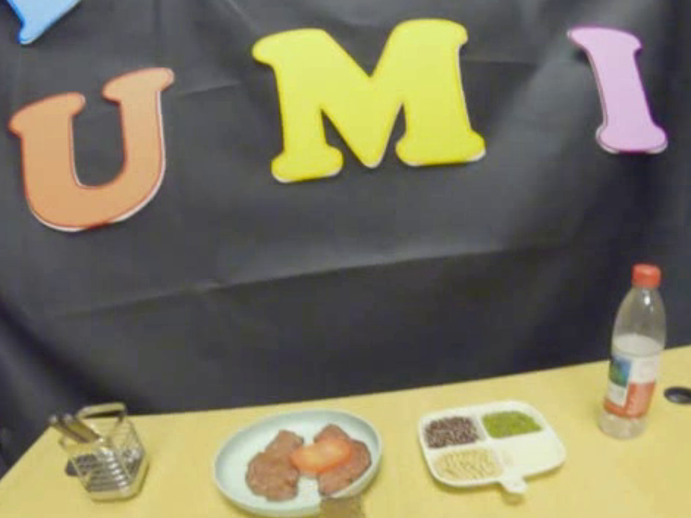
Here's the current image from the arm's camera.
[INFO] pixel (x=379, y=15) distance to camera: 29.6 in
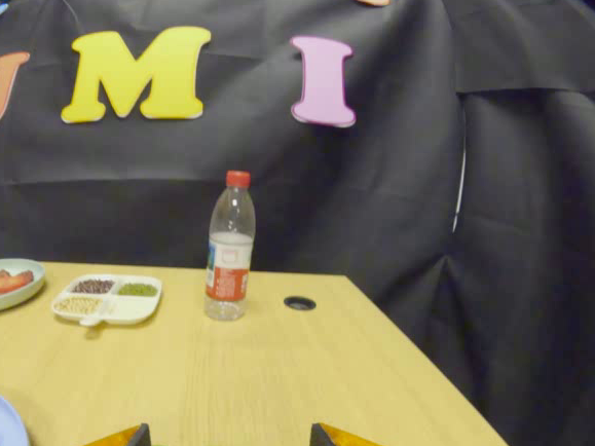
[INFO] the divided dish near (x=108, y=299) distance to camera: 16.7 in
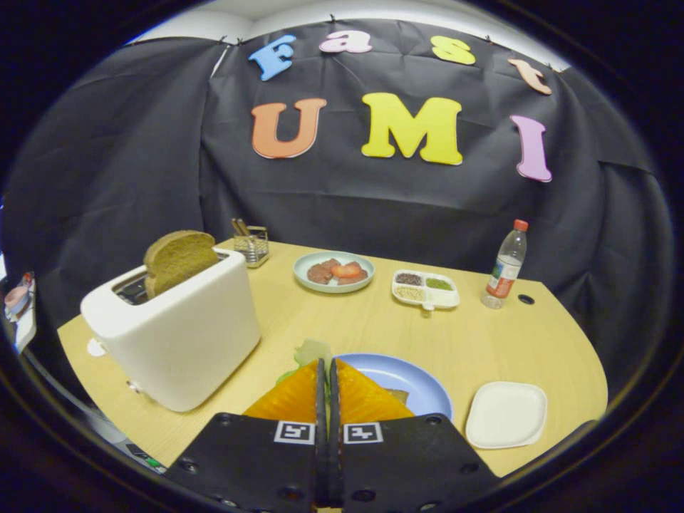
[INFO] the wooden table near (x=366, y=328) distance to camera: 15.6 in
